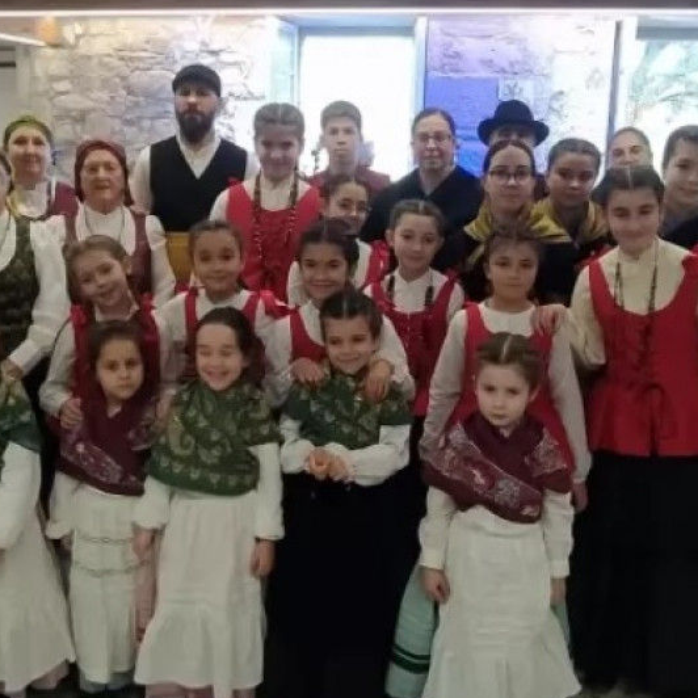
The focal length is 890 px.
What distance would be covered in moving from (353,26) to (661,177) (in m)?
4.36

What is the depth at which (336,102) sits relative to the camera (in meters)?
3.37

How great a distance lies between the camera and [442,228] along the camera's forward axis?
7.93ft

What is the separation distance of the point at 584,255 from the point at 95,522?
1.50 metres

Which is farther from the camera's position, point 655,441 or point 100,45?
point 100,45

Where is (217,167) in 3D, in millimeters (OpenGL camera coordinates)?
(-445, 611, -2925)

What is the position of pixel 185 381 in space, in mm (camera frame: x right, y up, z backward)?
(-407, -79, -2173)

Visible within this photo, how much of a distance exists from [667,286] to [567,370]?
1.05ft

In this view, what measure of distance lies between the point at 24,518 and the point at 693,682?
1.71m

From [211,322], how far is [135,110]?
4.47m

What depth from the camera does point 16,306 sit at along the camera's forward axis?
2.27m

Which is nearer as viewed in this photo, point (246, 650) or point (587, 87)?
point (246, 650)

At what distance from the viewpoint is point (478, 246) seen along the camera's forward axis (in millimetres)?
2506

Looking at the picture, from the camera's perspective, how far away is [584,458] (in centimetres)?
224

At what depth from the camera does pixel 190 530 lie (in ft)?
6.79

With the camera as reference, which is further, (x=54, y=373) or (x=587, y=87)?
(x=587, y=87)

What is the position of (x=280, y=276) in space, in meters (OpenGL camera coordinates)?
(-0.22, 0.23, -2.74)

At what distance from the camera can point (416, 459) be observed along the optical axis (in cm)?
231

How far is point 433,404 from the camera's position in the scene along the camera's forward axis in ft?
7.33

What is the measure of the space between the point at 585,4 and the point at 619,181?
283 cm

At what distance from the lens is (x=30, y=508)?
201cm
